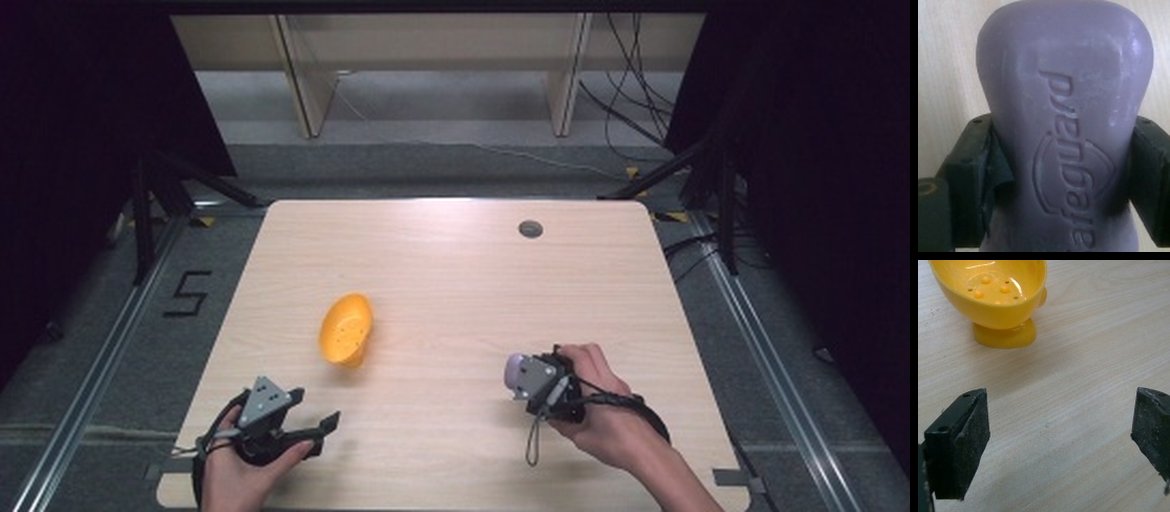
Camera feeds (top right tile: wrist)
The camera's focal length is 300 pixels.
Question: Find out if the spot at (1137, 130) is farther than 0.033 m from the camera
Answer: yes

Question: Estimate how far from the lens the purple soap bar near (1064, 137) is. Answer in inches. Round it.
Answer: About 3 in.

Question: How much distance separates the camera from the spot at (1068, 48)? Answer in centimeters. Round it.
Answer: I'd say 7 cm.

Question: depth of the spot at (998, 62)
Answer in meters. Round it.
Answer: Its depth is about 0.07 m.

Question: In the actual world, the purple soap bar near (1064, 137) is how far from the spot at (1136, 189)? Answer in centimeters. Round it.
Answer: Somewhere around 3 cm.

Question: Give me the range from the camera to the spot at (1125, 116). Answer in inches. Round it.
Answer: Its depth is about 3 in.

